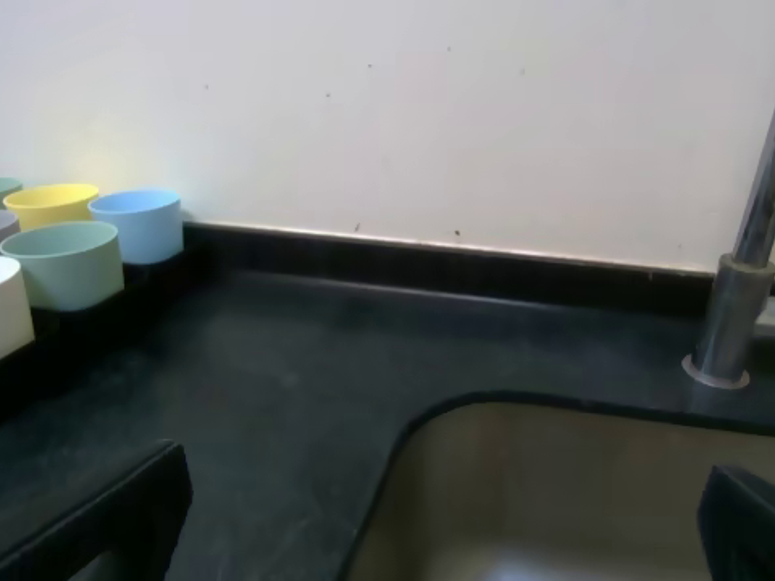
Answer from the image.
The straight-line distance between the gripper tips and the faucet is 33.3 centimeters.
